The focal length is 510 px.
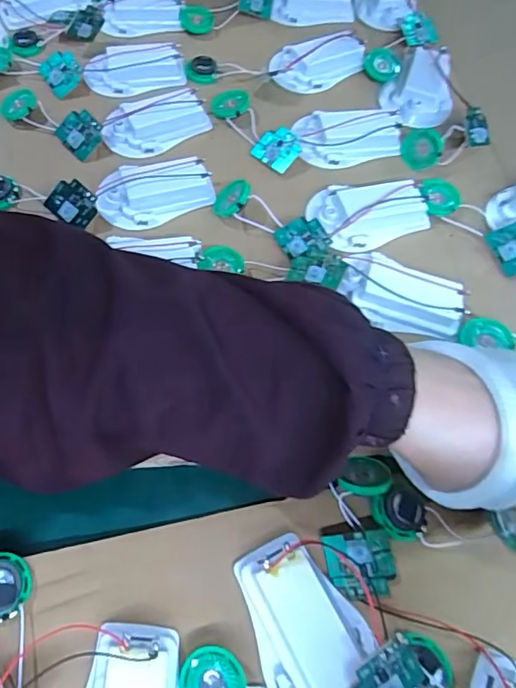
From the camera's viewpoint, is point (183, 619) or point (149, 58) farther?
point (149, 58)

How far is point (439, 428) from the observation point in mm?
225

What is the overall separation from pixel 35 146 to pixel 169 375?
0.245 meters

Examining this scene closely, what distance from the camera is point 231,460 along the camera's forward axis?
239 mm

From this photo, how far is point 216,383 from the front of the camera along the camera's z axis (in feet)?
0.714

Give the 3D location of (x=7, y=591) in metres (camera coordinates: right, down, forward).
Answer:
(-0.116, 0.112, 0.228)

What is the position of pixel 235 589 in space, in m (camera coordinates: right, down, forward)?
(-0.014, 0.117, 0.261)

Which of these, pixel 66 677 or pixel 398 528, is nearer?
pixel 66 677

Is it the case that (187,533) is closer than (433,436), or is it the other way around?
(433,436)

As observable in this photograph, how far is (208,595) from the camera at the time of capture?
0.848ft

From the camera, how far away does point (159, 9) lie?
0.403 m

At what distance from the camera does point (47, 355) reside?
200 millimetres

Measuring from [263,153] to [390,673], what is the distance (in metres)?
0.309

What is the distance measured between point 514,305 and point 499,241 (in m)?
0.042

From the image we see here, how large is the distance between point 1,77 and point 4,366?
0.971ft

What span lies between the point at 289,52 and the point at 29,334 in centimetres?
33.8

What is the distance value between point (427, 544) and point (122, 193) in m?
0.266

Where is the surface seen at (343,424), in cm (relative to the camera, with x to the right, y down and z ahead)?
(3.0, 2.9, 20.9)

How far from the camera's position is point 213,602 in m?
0.258

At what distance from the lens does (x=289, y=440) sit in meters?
0.220

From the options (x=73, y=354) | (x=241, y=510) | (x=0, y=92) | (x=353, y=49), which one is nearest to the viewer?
(x=73, y=354)

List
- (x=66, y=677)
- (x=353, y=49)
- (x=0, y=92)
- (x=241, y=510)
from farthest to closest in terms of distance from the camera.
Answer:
(x=353, y=49)
(x=0, y=92)
(x=241, y=510)
(x=66, y=677)

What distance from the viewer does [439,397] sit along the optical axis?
22.9 centimetres
